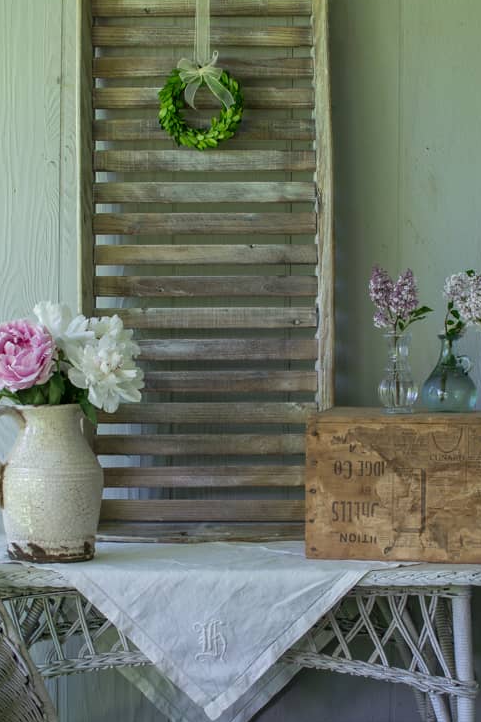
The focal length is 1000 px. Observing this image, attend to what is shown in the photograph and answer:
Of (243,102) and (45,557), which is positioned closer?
(45,557)

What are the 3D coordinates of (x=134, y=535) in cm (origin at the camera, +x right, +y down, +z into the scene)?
(-19, 31, 178)

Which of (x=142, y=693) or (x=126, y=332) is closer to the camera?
(x=126, y=332)

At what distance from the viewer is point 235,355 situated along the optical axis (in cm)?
187

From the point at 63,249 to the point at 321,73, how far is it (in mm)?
590

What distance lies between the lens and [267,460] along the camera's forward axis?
1931 millimetres

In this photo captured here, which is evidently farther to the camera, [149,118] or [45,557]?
[149,118]

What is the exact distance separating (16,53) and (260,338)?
2.39 ft

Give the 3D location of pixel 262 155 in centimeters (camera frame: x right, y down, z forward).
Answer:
(4, -38, 190)

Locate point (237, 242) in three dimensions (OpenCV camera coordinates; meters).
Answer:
(-0.01, -0.23, 1.93)

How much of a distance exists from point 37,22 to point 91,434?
81 cm

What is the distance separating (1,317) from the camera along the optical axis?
77.2 inches

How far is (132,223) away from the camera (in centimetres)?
189

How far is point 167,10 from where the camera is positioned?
1922mm

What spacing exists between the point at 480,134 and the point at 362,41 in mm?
290

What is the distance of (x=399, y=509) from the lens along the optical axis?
157 centimetres

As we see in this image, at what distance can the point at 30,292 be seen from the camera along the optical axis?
77.2 inches

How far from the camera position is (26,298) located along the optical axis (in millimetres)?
1960

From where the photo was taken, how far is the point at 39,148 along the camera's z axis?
77.5 inches

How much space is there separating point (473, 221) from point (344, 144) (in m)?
0.29

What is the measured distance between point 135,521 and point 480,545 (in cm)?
64
